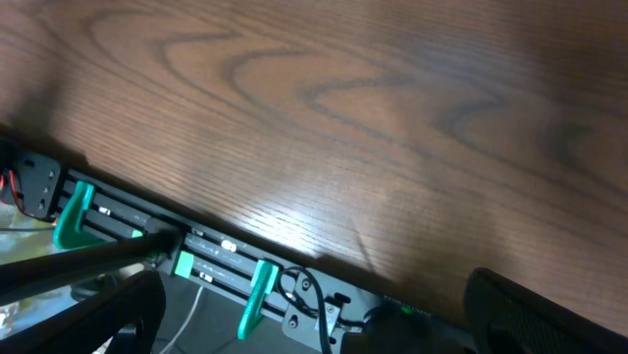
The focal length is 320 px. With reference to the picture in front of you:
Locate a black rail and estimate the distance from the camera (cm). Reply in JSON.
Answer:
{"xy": [211, 246], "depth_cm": 32.6}

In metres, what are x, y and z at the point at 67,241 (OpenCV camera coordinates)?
(-0.263, 0.071, 0.340)

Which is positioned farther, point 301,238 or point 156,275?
point 301,238

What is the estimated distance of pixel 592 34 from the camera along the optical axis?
28.2cm

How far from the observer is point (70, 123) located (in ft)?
1.29

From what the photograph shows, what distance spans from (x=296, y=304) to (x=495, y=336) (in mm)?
240

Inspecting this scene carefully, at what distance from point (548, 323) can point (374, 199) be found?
0.826 feet

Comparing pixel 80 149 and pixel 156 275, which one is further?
pixel 80 149

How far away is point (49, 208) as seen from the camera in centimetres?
35.8

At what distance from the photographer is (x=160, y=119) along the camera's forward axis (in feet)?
1.21

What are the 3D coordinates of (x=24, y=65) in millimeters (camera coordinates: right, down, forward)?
(-375, -144, 413)

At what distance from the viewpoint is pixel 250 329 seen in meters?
0.29

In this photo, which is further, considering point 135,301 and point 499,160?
point 499,160

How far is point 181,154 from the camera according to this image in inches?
14.18

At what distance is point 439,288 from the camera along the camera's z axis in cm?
29.8

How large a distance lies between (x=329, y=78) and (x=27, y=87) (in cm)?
39.5

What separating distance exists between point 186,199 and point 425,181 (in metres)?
0.26

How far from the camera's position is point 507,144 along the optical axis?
292mm
